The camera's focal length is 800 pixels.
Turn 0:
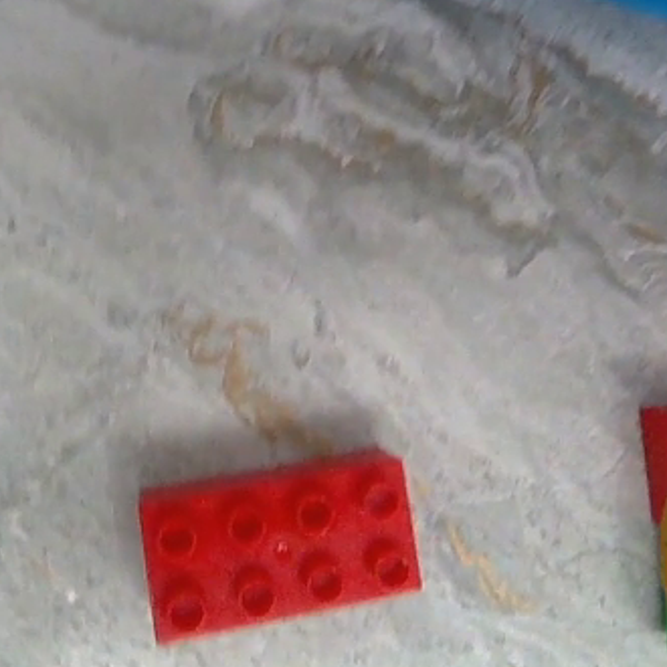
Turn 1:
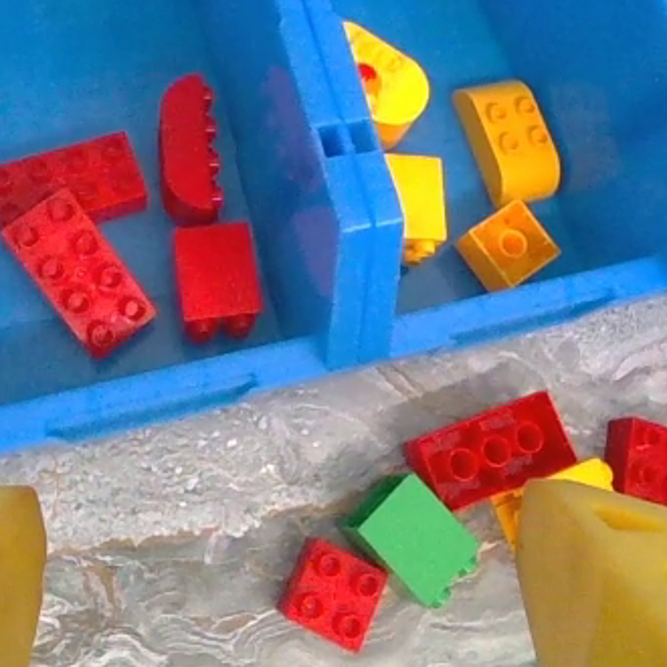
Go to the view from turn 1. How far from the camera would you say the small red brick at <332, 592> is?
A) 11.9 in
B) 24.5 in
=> A
